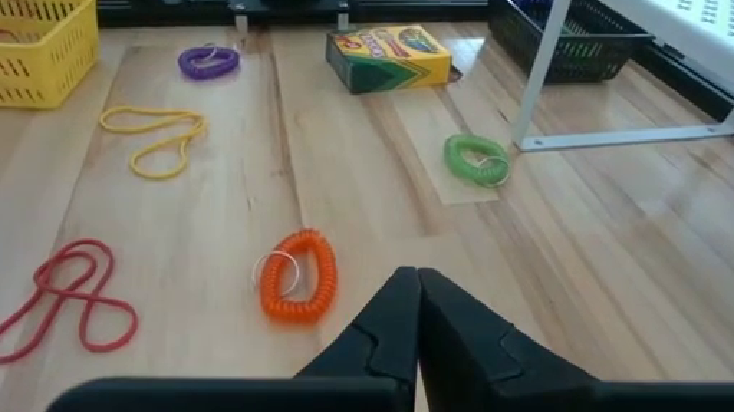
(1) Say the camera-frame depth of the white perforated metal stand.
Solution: 21.6 centimetres.
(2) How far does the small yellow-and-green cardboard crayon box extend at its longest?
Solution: 10.7 centimetres.
